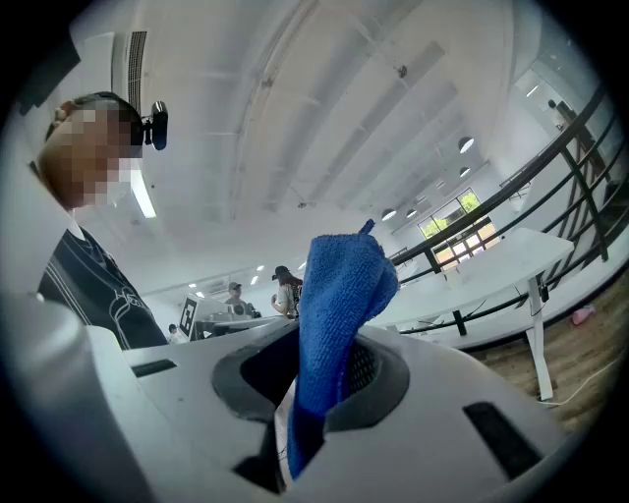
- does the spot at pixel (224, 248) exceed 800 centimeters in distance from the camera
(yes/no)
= no
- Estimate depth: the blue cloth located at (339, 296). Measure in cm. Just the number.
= 8
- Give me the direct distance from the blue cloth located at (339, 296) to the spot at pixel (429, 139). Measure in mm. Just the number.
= 6211
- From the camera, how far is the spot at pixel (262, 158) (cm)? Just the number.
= 263
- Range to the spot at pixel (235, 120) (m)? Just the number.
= 1.67
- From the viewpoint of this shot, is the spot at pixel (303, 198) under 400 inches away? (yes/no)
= yes
